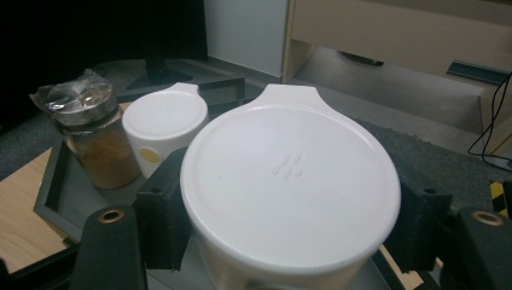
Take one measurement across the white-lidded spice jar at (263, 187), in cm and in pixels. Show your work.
Physical size ≈ 6.0 cm
Opposite edges: (180, 187), (400, 187)
Apparent size = 400 - 180 = 220 px
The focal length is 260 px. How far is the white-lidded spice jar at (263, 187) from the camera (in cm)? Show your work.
Depth = focal length * physical size / apparent size = 260 * 6.0 / 220 = 7.1 cm
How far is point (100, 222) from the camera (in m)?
0.064
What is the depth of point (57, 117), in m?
0.232
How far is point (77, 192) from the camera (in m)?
0.289
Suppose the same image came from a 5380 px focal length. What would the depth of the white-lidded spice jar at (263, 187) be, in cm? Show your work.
Depth = focal length * physical size / apparent size = 5380 * 6.0 / 220 = 146.7 cm
